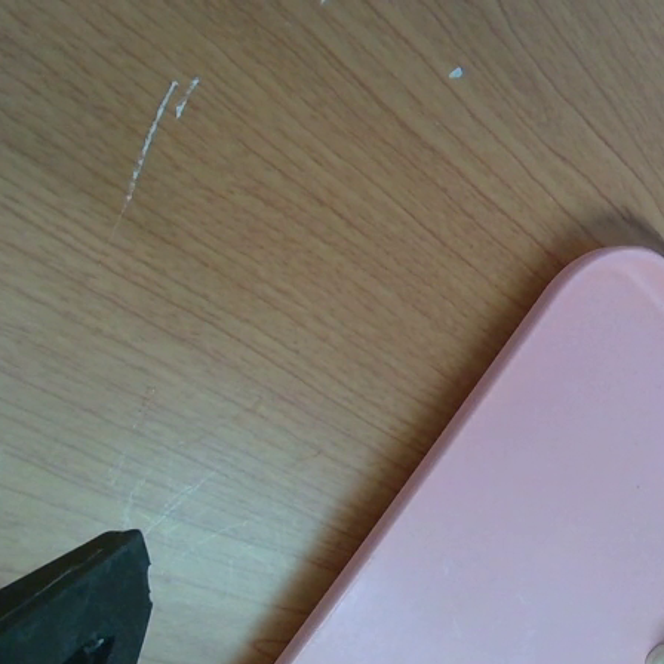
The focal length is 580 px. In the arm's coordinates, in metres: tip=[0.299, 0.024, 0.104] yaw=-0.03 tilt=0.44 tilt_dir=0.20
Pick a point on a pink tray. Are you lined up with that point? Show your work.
Pink tray: pixel (515, 584)
Spot straight below the gripper: (290, 381)
Gap right in the image ≈ 0.085 m
Gap up in the image ≈ -0.103 m
Image right, in the arm's axes = (cos(yaw), sin(yaw)) = (cos(-0.03), sin(-0.03)) = (1.000, -0.030)
Image up, in the arm's axes = (-sin(yaw), cos(yaw)) = (0.030, 1.000)
Move = gap right × image right + gap up × image up = 0.085 × (1.000, -0.030) + (-0.103) × (0.030, 1.000) = (0.082, -0.106) m
Goal = tip + move = (0.299, 0.024) + (0.082, -0.106) = (0.381, -0.082) m
Length of the move = √(0.082² + (-0.106)²) = 0.134 m
Lined up (within 0.02 m)? 0.134 ≥ 0.02, so no
